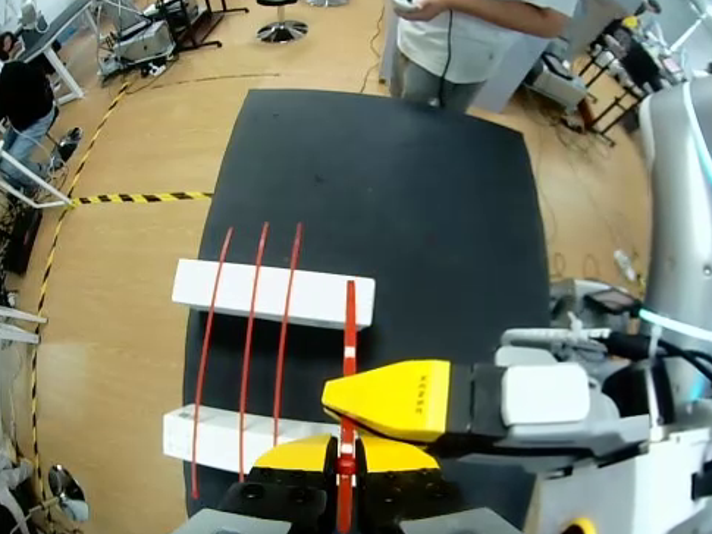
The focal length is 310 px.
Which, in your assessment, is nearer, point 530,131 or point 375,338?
point 375,338

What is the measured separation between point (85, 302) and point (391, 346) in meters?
1.597

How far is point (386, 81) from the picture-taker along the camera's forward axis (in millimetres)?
1654

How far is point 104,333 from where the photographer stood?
112.9cm

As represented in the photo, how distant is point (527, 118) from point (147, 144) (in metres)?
2.461

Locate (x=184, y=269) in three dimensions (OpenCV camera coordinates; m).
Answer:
(-0.240, -0.002, 0.390)

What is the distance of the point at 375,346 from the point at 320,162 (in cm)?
36.3

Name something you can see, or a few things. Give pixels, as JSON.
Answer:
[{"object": "thin red tape", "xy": [350, 324]}]

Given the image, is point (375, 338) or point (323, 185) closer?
point (375, 338)

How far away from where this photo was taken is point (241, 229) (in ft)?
1.741

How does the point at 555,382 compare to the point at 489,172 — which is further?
the point at 489,172

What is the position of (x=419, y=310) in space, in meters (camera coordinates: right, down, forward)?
(0.109, 0.073, 0.523)

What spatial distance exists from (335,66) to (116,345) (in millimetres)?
1984

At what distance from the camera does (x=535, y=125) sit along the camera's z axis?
1778 millimetres

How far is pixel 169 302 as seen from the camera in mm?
1209

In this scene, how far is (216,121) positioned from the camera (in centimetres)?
149.6

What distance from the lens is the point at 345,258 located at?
0.535m

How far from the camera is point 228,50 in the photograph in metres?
1.688
